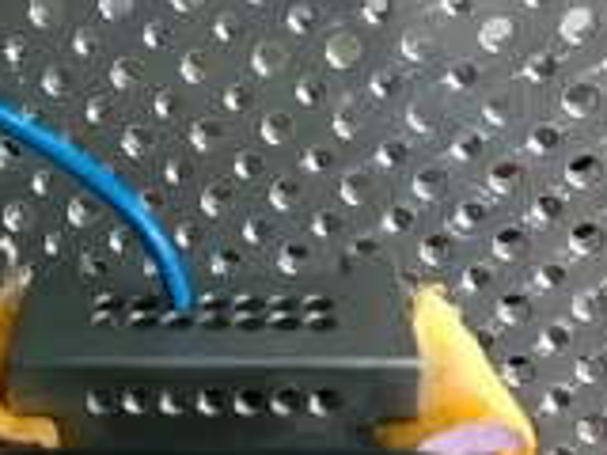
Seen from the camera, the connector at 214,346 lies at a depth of 5 inches.
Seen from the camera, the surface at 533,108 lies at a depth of 12 inches.
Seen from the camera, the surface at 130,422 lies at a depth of 5 inches.
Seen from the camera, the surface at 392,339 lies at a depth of 5 inches.
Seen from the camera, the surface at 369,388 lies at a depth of 5 inches.
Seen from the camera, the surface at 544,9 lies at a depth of 12 inches.
